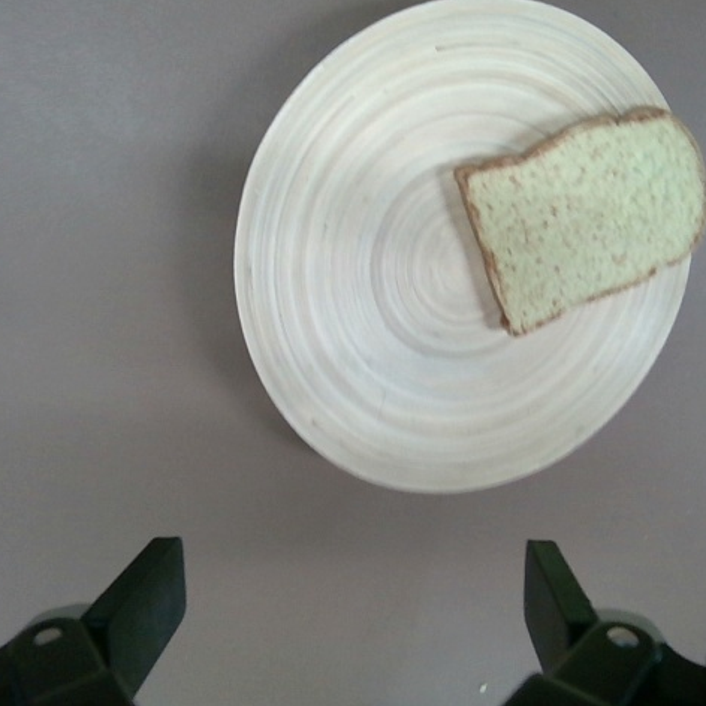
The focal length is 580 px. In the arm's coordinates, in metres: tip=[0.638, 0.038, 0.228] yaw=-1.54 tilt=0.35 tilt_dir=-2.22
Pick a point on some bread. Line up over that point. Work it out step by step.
Bread: at (576, 217)
Spot straight below the gripper: (280, 364)
Gap right in the picture: about 0.191 m
Gap up in the picture: about 0.079 m
Picture right, in the arm's axes = (cos(yaw), sin(yaw)) = (cos(-1.54), sin(-1.54)) = (0.031, -1.000)
Picture up, in the arm's axes = (-sin(yaw), cos(yaw)) = (1.000, 0.031)
Move = gap right * picture right + gap up * picture up = 0.191 * (0.031, -1.000) + 0.079 * (1.000, 0.031) = (0.085, -0.189) m
New position = tip + move = (0.638, 0.038) + (0.085, -0.189) = (0.723, -0.151) m
Length of the move = sqrt(0.085^2 + (-0.189)^2) = 0.207 m
Already lined up (within 0.02 m)? 0.207 >= 0.02, so no
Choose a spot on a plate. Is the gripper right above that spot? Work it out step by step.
Plate: at (383, 355)
Spot straight below the gripper: (280, 364)
Gap right in the picture: about 0.070 m
Gap up in the picture: about -0.008 m
Picture right, in the arm's axes = (cos(yaw), sin(yaw)) = (cos(-1.54), sin(-1.54)) = (0.031, -1.000)
Picture up, in the arm's axes = (-sin(yaw), cos(yaw)) = (1.000, 0.031)
Move = gap right * picture right + gap up * picture up = 0.070 * (0.031, -1.000) + (-0.008) * (1.000, 0.031) = (-0.006, -0.070) m
New position = tip + move = (0.638, 0.038) + (-0.006, -0.070) = (0.632, -0.032) m
Length of the move = sqrt((-0.006)^2 + (-0.070)^2) = 0.070 m
Lined up (within 0.02 m)? 0.070 >= 0.02, so no
